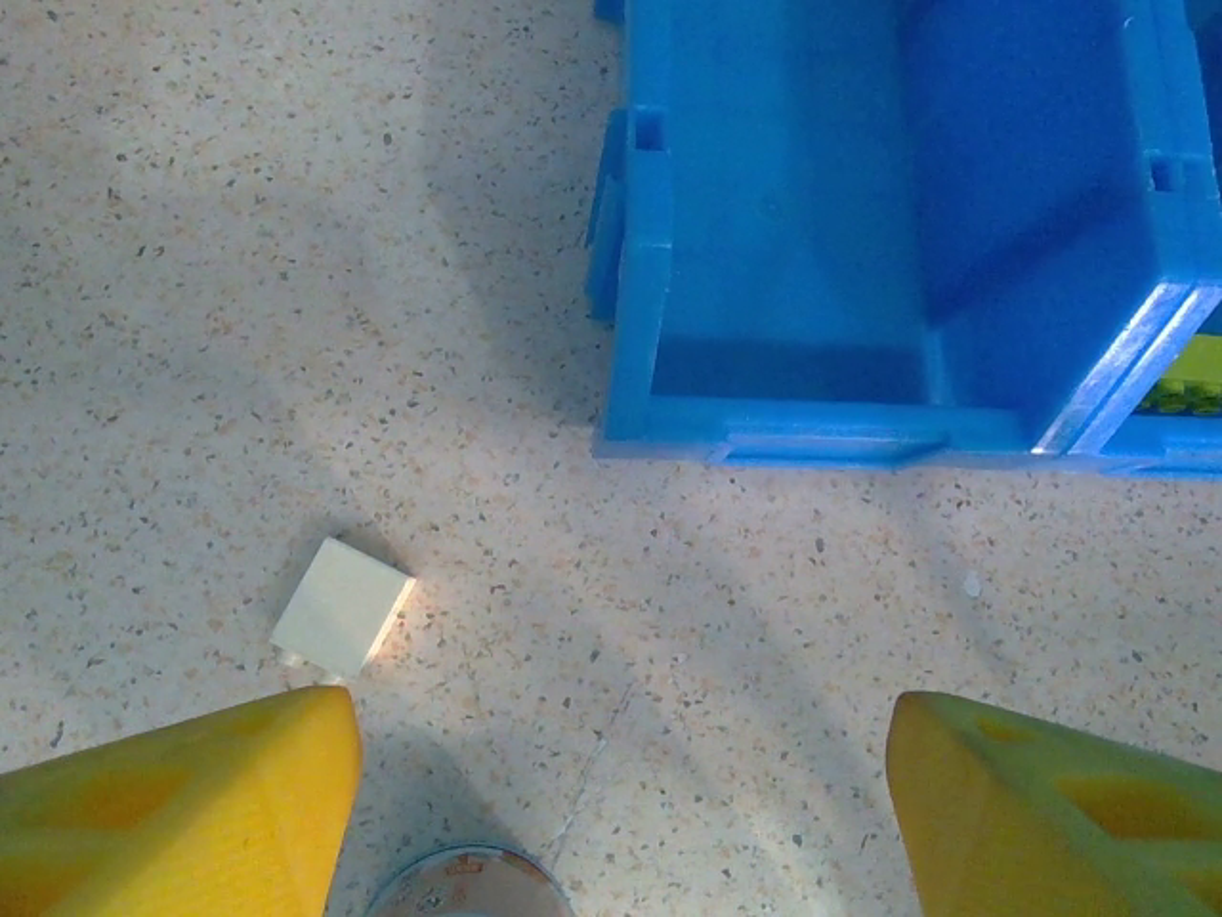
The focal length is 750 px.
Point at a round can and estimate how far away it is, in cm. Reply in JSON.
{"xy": [461, 879], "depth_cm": 21.6}
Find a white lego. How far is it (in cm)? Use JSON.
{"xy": [337, 619], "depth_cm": 24.3}
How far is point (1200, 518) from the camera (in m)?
0.31
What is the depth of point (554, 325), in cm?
28.8
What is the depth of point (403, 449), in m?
0.27
